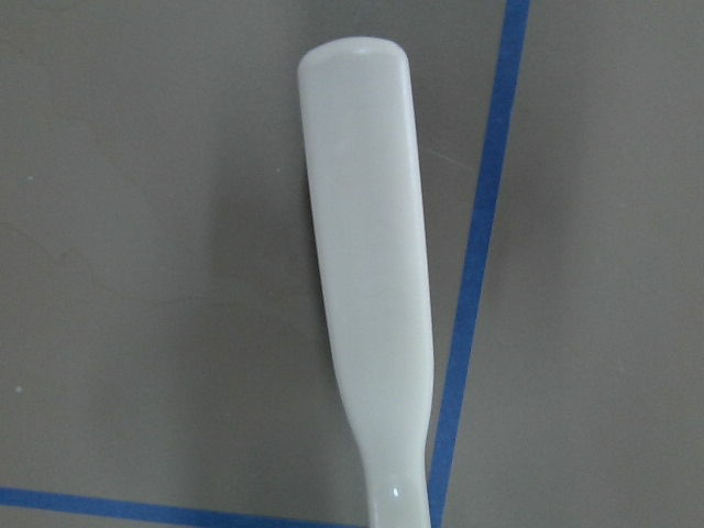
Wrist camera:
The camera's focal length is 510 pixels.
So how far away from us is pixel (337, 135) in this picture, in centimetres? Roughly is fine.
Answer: 18 centimetres
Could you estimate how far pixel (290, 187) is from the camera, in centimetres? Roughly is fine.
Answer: 23 centimetres
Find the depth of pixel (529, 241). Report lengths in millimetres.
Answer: 234 millimetres
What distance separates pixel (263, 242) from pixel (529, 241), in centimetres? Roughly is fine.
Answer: 12 centimetres
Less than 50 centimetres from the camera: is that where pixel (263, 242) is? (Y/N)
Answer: Y
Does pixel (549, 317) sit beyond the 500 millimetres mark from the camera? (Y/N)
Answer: N
